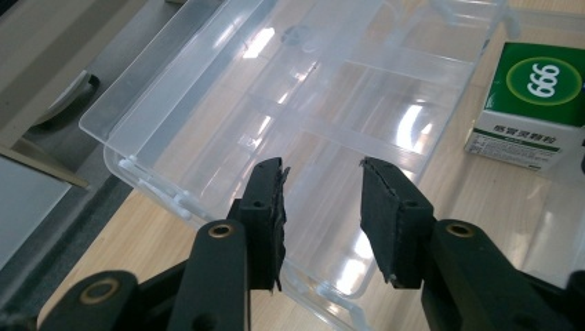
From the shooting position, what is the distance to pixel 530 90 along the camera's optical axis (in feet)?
0.843

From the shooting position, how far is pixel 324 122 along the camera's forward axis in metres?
0.394

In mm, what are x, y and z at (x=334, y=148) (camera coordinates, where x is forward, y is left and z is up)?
(375, -52, 21)

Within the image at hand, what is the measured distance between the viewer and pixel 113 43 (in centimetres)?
178.2

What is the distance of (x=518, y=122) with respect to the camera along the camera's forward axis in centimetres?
25.4

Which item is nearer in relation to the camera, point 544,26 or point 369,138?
point 544,26

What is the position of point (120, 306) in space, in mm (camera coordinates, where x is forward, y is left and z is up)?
(52, 30, -25)

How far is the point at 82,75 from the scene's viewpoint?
5.213 ft

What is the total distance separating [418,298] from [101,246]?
406 millimetres

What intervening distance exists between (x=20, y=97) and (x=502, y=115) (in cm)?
138.7

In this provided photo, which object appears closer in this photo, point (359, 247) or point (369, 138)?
point (359, 247)

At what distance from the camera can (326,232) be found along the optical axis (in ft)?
1.098

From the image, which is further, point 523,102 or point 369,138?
point 369,138

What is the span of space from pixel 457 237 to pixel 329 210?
0.279 meters

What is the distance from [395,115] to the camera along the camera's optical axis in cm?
37.3

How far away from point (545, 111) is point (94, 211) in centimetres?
147.0

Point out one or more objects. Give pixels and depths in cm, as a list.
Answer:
- lid (304,104): 41.2 cm

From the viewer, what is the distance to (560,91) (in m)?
0.250
